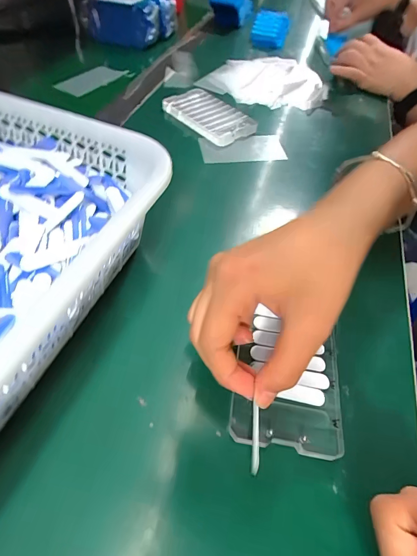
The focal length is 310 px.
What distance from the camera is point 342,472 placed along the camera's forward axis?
185 millimetres

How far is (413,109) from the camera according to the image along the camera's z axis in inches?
18.39

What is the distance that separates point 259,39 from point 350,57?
0.629ft

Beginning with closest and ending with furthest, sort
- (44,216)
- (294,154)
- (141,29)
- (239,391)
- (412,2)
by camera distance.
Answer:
(239,391)
(44,216)
(294,154)
(141,29)
(412,2)

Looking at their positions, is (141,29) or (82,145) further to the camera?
(141,29)

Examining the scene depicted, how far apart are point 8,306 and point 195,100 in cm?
36.9

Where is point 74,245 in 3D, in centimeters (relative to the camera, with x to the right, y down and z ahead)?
(-10.0, -2.4, 22.9)

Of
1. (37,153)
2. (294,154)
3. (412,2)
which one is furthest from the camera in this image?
(412,2)

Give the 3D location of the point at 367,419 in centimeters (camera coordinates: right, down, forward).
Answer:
(10.6, 9.5, 20.6)

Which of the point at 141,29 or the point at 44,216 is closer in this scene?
the point at 44,216

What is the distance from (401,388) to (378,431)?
3.7 cm

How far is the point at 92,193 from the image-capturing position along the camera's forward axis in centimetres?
25.0

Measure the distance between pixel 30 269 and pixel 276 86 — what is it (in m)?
0.54

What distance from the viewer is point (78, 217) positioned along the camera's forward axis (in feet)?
0.79

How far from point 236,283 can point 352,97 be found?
492mm

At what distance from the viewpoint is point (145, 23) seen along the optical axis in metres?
0.54

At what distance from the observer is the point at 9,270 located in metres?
0.21

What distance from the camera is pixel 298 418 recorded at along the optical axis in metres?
0.20

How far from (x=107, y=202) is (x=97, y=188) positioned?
1.5 centimetres

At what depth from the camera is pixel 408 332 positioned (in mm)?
239

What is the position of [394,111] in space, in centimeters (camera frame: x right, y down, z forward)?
(29.0, -26.0, 48.2)

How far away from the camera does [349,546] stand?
171 mm

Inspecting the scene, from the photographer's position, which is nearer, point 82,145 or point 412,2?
point 82,145
